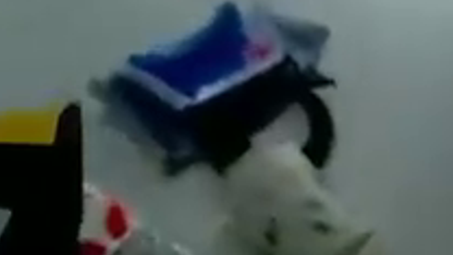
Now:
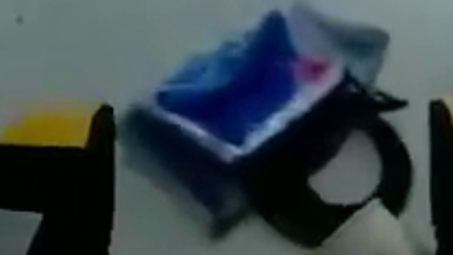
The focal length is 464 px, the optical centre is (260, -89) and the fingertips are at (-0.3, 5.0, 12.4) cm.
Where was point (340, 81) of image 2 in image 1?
[281, 61]
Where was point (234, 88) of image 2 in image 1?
[191, 56]
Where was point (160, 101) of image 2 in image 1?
[131, 62]
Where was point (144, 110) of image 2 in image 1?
[121, 71]
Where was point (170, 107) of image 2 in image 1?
[139, 65]
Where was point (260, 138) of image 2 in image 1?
[208, 93]
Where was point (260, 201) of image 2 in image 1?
[209, 152]
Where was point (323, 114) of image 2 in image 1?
[264, 85]
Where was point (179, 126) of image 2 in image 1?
[144, 81]
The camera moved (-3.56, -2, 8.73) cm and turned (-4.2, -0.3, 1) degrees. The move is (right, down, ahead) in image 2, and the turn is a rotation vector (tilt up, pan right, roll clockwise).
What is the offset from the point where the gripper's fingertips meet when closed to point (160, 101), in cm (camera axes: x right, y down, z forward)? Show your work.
Same point in image 1: (131, 62)
Lens distortion: large, but it mostly cancels out here
With the camera's turn undone = (131, 62) rotated by (4.2, 0.3, -1) degrees = (139, 27)
Parallax in y = 27 − 101 = -74 px
Pixels from centre = 27 − (-89) = 116 px
Depth = (focal length × move down − pixels from centre × move ahead) ÷ parallax = (464 × (-2) − 116 × 8.73) ÷ (-74) = (-928 − 1012.68) ÷ (-74) = -1940.68 ÷ (-74) = 26.2 cm
Right of the camera ≈ -6.1 cm
Down from the camera ≈ 11.6 cm
Offset = (right, down, depth) − fingertips = (-6.1, 11.6, 26.2) − (-0.3, 5.0, 12.4) = (-5.8, 6.6, 13.8) cm
Would the fingertips close on that exact spot? no
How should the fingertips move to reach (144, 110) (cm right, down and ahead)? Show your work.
Same point in image 1: (121, 71)
Lens distortion: large, but it mostly cancels out here
With the camera's turn undone = (121, 71) rotated by (4.2, 0.3, -1) degrees = (129, 36)
Parallax in y = 36 − 110 = -74 px
Pixels from centre = 36 − (-89) = 125 px
Depth = (focal length × move down − pixels from centre × move ahead) ÷ parallax = (464 × (-2) − 125 × 8.73) ÷ (-74) = (-928 − 1091.25) ÷ (-74) = -2019.25 ÷ (-74) = 27.3 cm
Right of the camera ≈ -7.4 cm
Down from the camera ≈ 12.8 cm
Offset = (right, down, depth) − fingertips = (-7.4, 12.8, 27.3) − (-0.3, 5.0, 12.4) = (-7.1, 7.8, 14.9) cm
Would the fingertips close on that exact spot? no
